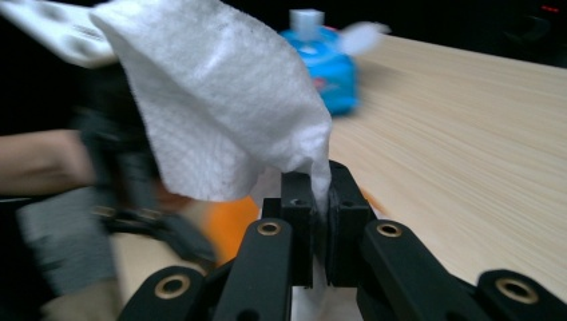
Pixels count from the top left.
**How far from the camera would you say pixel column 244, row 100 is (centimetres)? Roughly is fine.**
8 cm.

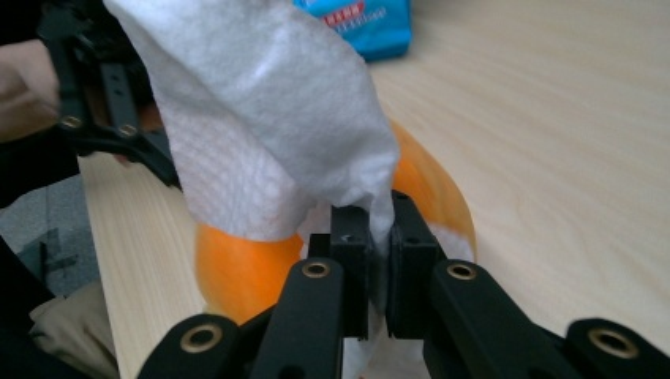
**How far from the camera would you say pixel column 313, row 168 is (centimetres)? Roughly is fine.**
9 cm.

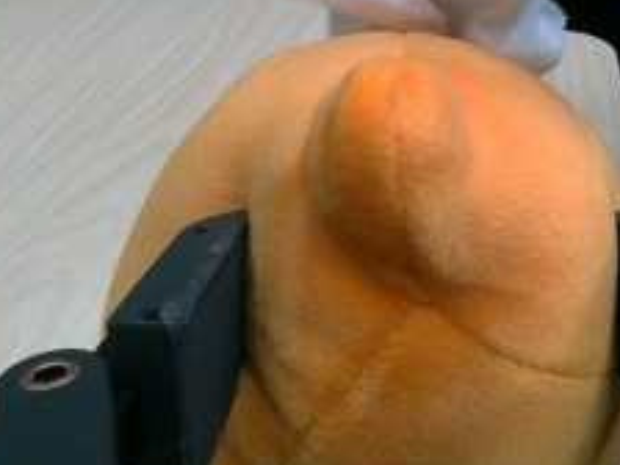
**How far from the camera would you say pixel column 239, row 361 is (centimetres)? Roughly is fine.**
9 cm.

